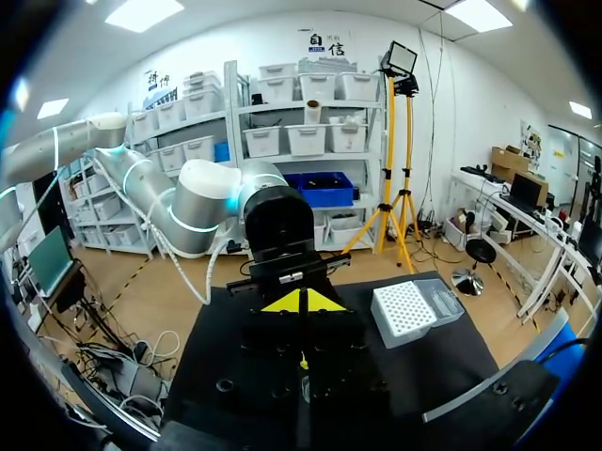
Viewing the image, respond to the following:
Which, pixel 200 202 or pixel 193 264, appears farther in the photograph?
pixel 193 264

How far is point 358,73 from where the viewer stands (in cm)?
114.6

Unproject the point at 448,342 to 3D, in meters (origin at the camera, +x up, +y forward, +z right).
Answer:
(-0.269, 0.286, 0.314)

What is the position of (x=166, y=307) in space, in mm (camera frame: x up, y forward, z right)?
(-744, 1257, -1178)

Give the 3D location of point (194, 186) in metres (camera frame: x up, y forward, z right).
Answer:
(0.049, 0.257, -0.163)

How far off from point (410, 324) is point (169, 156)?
1.964 m

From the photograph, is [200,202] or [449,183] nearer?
[200,202]

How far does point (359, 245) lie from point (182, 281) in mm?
1759

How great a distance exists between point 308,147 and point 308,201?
42.0cm

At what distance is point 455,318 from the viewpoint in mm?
315

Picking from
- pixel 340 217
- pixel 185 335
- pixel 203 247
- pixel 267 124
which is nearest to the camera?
pixel 203 247

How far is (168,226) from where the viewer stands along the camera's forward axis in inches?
11.18

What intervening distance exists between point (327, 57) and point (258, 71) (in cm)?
71.7

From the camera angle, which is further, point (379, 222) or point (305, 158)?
point (379, 222)

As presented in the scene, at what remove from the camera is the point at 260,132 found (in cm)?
137.6

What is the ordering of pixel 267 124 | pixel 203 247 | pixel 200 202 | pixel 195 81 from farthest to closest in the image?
pixel 267 124, pixel 195 81, pixel 203 247, pixel 200 202

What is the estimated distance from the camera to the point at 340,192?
59.14 inches

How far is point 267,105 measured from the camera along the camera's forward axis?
1277 mm

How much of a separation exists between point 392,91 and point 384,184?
2.471 ft

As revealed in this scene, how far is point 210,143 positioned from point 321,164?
111.9 cm

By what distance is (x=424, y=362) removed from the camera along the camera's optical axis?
10.44 inches

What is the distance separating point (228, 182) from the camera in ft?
0.964

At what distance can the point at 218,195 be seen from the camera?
28.2 centimetres
